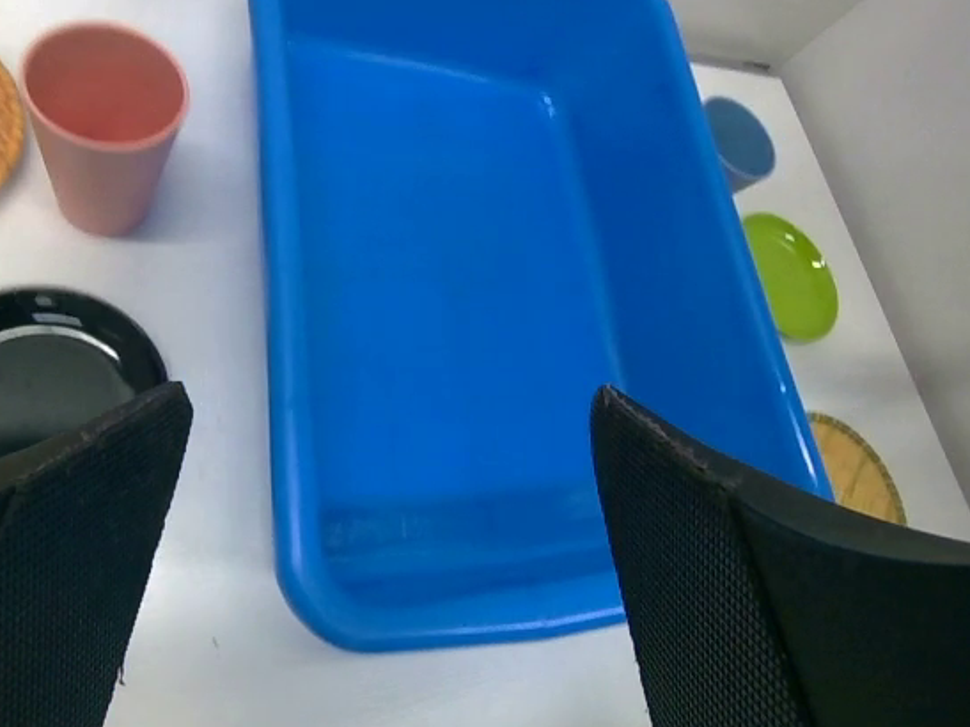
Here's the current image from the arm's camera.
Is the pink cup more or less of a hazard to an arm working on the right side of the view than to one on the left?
less
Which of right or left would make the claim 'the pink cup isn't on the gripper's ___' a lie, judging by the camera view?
left
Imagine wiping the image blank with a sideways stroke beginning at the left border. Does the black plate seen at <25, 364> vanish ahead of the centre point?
yes
